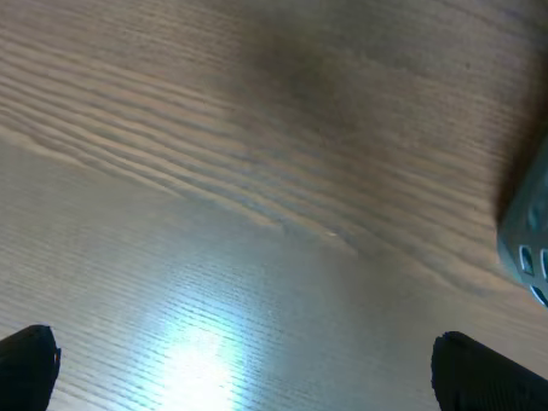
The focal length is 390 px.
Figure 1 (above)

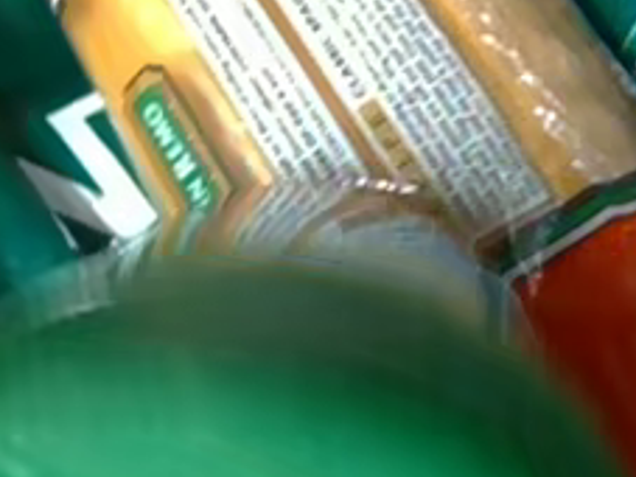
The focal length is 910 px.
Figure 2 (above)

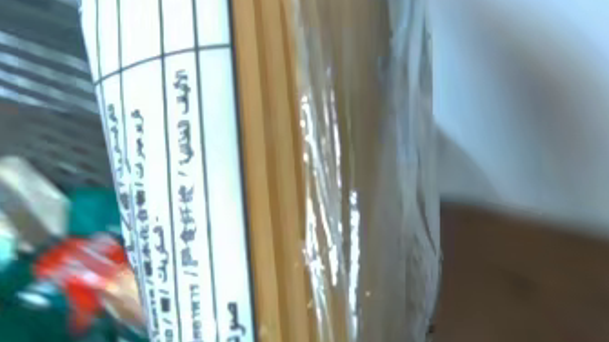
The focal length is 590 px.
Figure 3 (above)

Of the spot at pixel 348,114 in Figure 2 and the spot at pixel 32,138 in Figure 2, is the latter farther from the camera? Yes
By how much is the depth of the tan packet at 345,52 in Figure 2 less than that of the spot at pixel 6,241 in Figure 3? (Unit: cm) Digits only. 34.5
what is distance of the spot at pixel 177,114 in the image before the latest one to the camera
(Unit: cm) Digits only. 15.5
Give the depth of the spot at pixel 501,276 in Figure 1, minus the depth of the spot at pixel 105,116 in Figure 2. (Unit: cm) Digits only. 12.1
